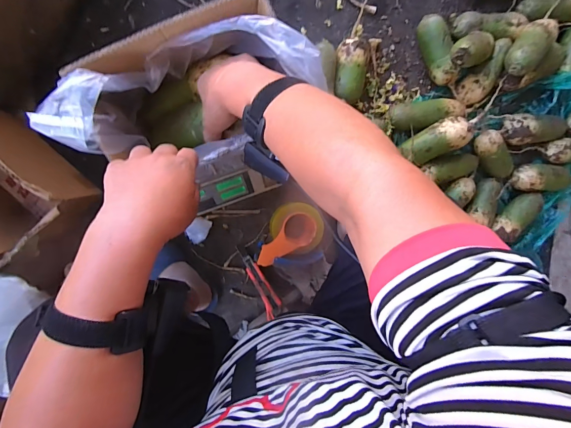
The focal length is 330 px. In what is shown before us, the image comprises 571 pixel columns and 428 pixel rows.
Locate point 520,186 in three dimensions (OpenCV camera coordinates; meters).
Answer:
(0.576, -0.068, 0.810)

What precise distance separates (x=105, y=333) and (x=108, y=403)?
0.060 m

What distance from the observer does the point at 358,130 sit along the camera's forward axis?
0.846 feet

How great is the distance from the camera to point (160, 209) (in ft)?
0.936

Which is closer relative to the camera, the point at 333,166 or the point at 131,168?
the point at 333,166

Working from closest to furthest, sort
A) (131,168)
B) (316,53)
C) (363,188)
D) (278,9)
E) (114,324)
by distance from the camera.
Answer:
(363,188), (114,324), (131,168), (316,53), (278,9)

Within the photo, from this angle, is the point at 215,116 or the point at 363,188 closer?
the point at 363,188

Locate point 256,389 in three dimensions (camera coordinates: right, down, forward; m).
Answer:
(-0.032, 0.194, 0.365)

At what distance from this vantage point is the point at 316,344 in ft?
1.385

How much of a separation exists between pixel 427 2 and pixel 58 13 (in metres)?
0.791

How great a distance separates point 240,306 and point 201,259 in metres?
0.154

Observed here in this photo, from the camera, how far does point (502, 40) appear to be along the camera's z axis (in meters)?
0.743

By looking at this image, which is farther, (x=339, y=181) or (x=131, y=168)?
(x=131, y=168)

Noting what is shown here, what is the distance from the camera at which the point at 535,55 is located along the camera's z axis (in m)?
0.690

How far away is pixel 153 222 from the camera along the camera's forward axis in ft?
0.914

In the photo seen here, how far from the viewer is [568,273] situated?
2.978 feet

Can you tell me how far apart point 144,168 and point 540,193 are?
931 mm

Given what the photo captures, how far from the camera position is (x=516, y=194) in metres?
0.846

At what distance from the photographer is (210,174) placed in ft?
2.179

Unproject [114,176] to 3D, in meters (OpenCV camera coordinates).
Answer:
(-0.164, -0.036, 0.316)

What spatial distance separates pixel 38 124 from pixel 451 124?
724mm

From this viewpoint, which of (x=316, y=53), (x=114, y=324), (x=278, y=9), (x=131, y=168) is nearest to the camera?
(x=114, y=324)

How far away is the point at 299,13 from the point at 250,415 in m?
0.769
